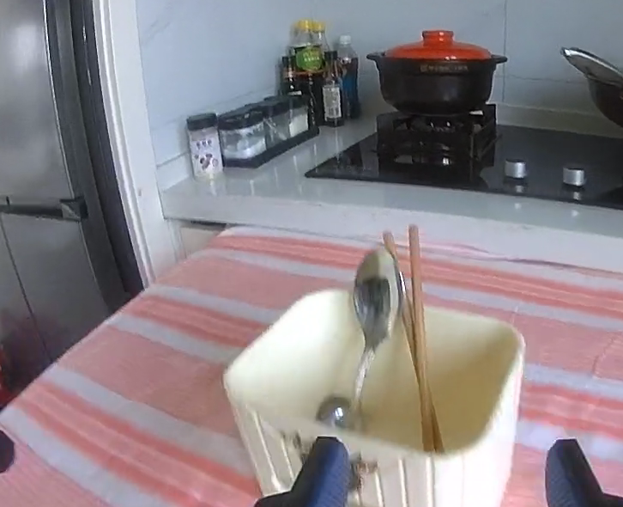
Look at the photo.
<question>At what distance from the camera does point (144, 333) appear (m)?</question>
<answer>about 0.602 metres</answer>
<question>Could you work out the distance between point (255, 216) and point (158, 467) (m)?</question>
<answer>about 0.477 metres</answer>
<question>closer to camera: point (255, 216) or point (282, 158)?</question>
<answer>point (255, 216)</answer>
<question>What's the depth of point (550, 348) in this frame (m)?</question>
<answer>about 0.477 metres</answer>
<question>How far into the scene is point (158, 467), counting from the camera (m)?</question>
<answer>about 0.410 metres</answer>
